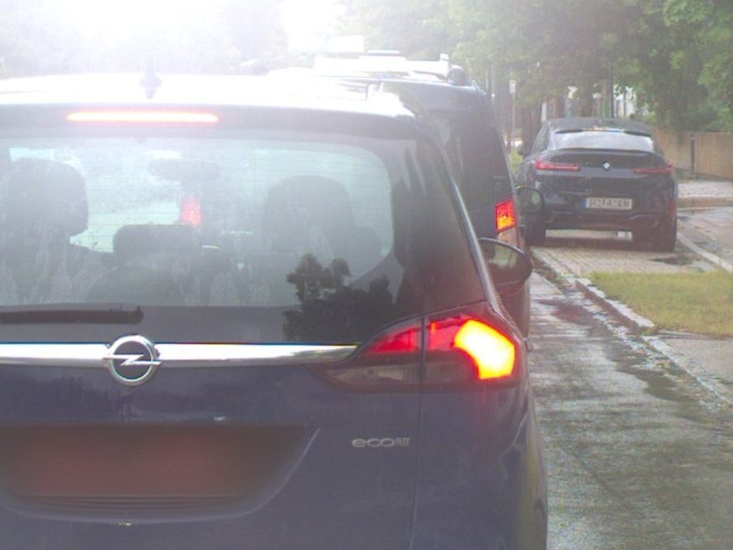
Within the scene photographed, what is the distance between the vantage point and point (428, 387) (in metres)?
6.30

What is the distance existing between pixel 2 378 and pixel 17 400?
2.3 inches

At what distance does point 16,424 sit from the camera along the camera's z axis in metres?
6.32

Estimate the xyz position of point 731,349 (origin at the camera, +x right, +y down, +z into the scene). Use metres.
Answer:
(2.50, 0.51, 20.95)

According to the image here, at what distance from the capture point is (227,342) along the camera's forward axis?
20.6ft

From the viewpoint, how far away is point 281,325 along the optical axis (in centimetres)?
625

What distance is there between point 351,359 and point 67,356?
580mm

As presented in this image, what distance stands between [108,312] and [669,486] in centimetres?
121

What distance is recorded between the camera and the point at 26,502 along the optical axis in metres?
6.02

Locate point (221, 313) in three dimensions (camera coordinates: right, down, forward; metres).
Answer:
(-0.30, 0.08, 6.29)

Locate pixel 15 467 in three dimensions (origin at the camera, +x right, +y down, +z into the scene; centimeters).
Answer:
(-72, 39, 630)

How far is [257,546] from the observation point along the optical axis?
20.6ft

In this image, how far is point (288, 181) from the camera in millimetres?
6284

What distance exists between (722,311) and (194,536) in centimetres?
1747

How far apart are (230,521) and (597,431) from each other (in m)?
0.78

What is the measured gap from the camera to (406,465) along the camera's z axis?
6.30m

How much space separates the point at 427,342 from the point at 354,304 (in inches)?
6.7

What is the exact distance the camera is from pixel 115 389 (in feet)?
20.6
